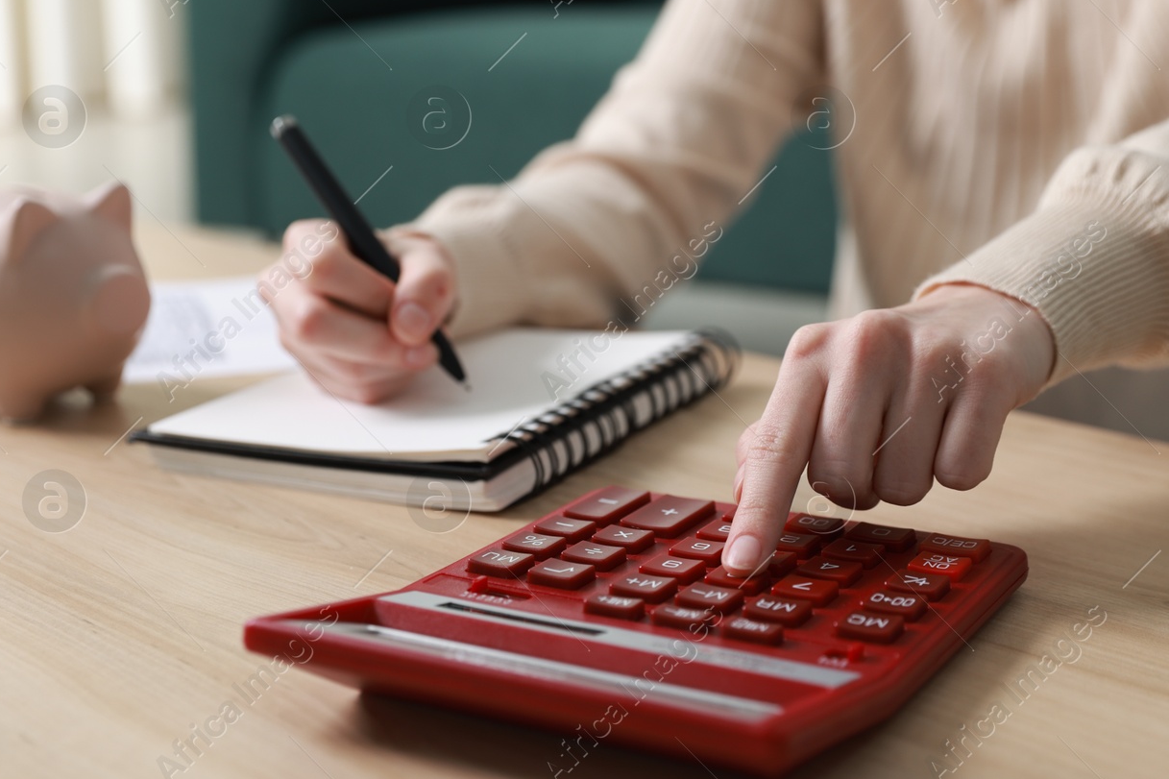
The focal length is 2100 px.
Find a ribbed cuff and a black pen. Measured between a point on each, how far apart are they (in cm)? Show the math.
Ribbed cuff: pixel (1083, 280), depth ≈ 70.2 cm
Black pen: pixel (349, 219), depth ≈ 78.4 cm
Offset in the image plane ≈ 25.7 cm
Depth offset = 78.4 - 70.2 = 8.2 cm
Distance = √(offset in the image plane² + depth offset²) = √(25.7² + 8.2²) = 27.0 cm
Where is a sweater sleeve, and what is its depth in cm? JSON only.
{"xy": [661, 120], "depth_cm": 101.6}
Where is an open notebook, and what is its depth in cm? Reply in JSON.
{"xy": [454, 425], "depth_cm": 73.9}
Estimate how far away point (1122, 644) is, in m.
0.600
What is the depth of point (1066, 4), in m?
0.988
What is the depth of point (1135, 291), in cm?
72.0
